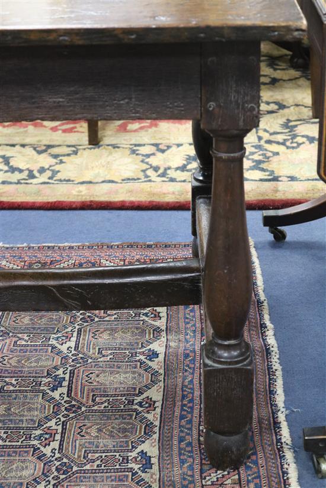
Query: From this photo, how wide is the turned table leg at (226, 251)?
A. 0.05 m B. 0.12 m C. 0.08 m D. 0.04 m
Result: C
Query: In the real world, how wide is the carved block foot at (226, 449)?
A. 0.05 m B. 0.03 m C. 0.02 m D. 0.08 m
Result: D
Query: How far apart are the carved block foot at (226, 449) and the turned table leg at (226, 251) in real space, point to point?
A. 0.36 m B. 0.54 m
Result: A
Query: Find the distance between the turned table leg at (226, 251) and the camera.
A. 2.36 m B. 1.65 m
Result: B
